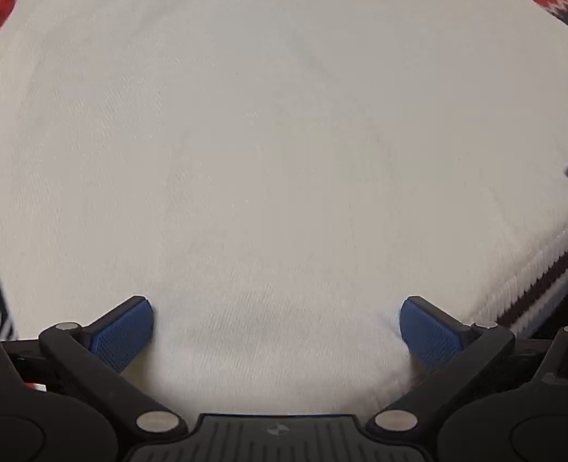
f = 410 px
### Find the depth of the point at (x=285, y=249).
roughly 166 millimetres

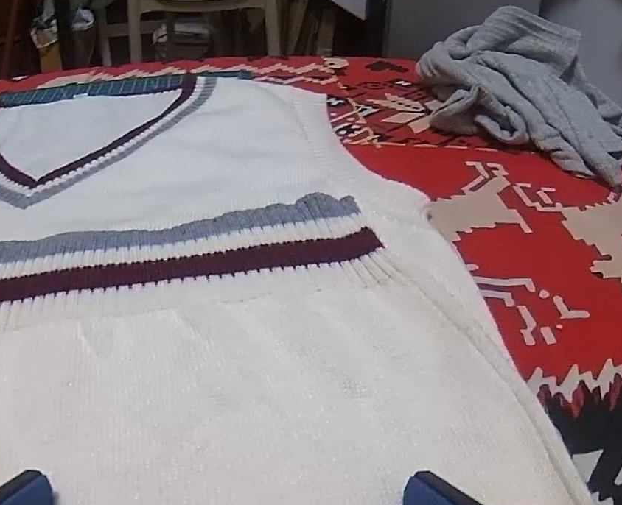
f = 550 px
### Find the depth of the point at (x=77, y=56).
roughly 1538 millimetres

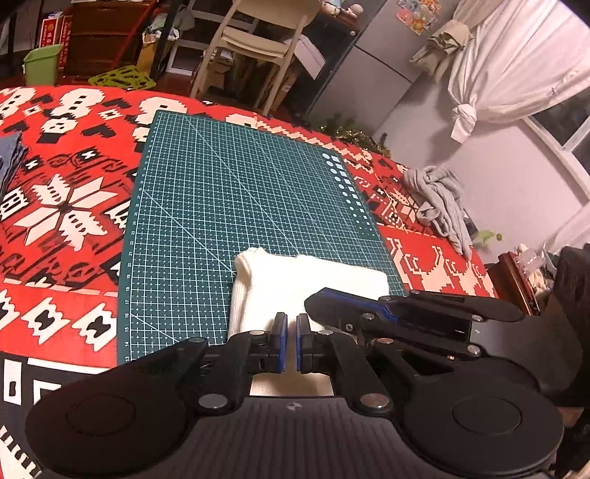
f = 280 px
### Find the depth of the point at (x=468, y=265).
roughly 452 millimetres

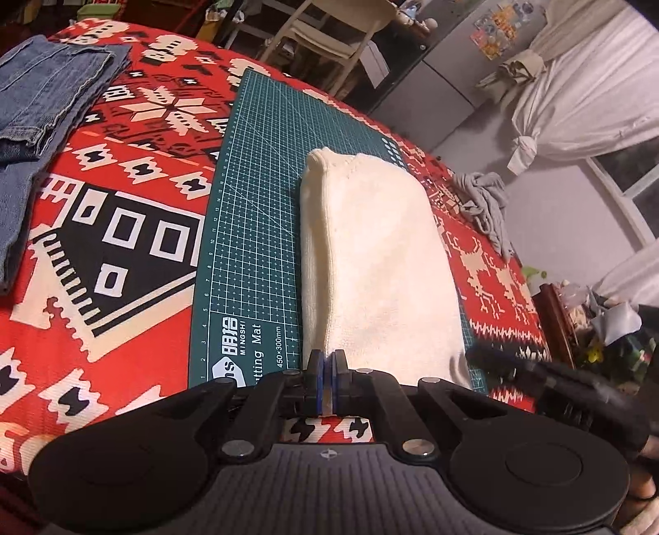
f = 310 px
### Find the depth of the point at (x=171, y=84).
roughly 252 millimetres

